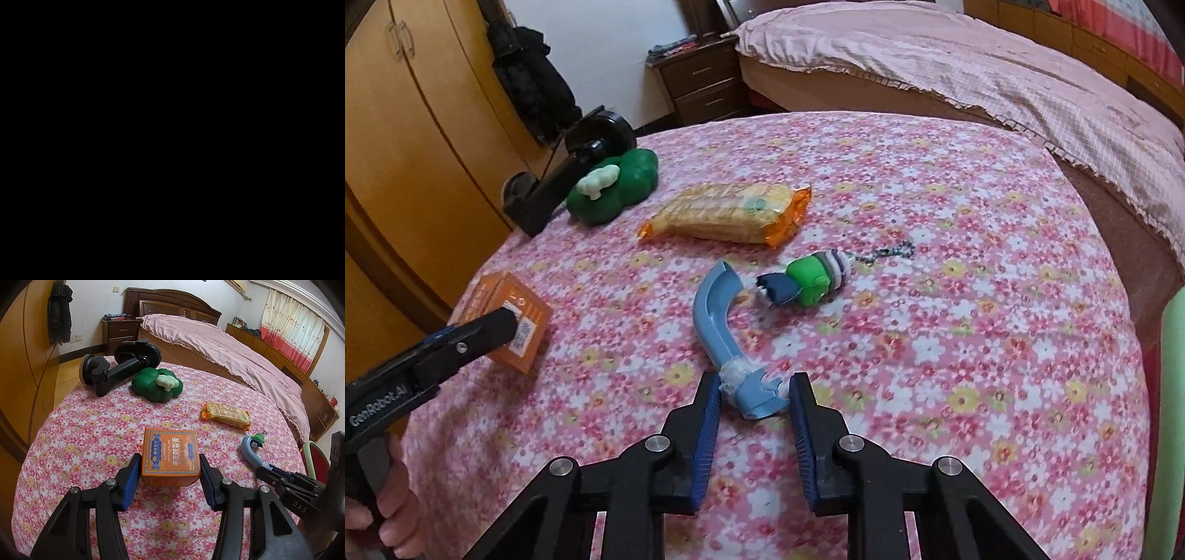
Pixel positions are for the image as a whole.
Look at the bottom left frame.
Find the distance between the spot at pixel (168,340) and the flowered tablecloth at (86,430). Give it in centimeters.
115
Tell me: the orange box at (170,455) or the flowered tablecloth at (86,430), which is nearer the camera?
orange box
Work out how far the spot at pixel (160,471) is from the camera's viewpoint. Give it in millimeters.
94
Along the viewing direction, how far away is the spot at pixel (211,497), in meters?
0.07
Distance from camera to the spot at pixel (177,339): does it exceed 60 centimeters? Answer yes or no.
yes
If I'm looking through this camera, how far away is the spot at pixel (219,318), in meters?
2.09
